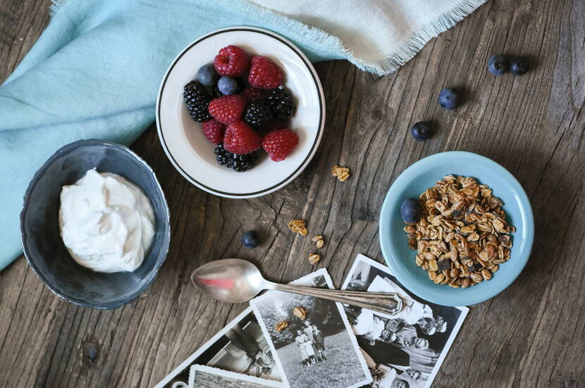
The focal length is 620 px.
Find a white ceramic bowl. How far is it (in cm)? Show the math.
Pixel: (192, 134)
Opposite edges: (176, 168), (306, 58)
Size in the image = √((306 − 176)² + (168 − 58)²) = 170 px
Real size ≈ 13.6 cm
Depth = focal length × real size / size in the image = 620 × 13.6 / 170 = 49.6 cm
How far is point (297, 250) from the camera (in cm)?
54.3
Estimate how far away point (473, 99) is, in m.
0.54
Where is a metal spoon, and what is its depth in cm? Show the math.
Pixel: (252, 282)
Opposite edges: (191, 276), (400, 305)
Size in the image = √((400 − 191)² + (305 − 276)²) = 211 px
Real size ≈ 18.1 cm
Depth = focal length × real size / size in the image = 620 × 18.1 / 211 = 53.2 cm
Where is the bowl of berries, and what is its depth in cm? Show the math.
Pixel: (241, 111)
Opposite edges: (213, 193), (268, 31)
Size in the image = √((268 − 213)² + (193 − 31)²) = 171 px
Real size ≈ 13.7 cm
Depth = focal length × real size / size in the image = 620 × 13.7 / 171 = 49.7 cm
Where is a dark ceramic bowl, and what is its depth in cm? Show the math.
Pixel: (51, 241)
Opposite edges: (82, 141), (94, 307)
Size in the image = √((94 − 82)² + (307 − 141)²) = 166 px
Real size ≈ 13.2 cm
Depth = focal length × real size / size in the image = 620 × 13.2 / 166 = 49.3 cm
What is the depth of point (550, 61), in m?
0.53
